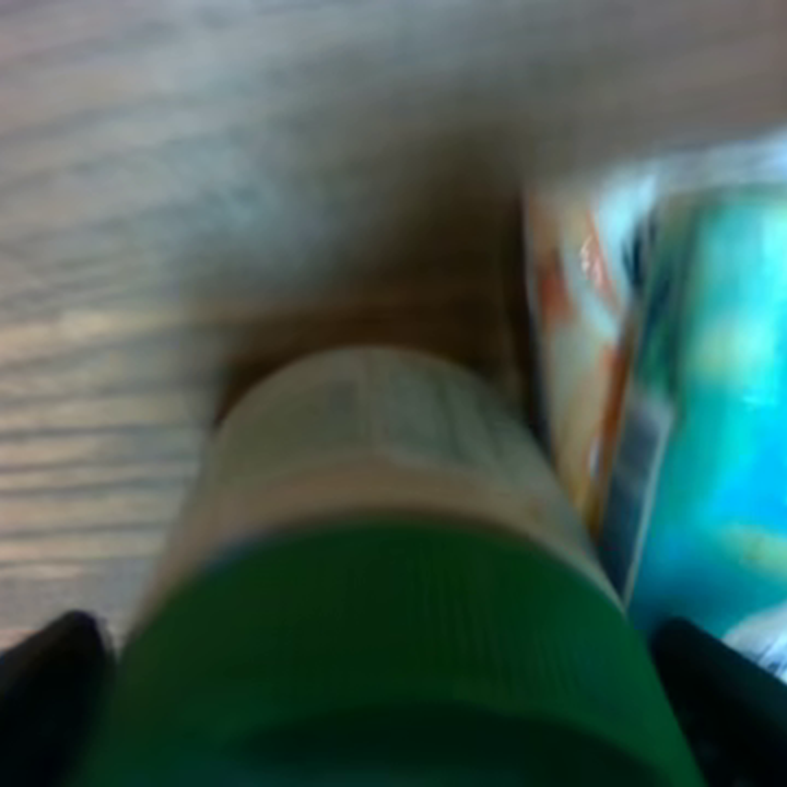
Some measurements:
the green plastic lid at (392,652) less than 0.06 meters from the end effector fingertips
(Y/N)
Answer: Y.
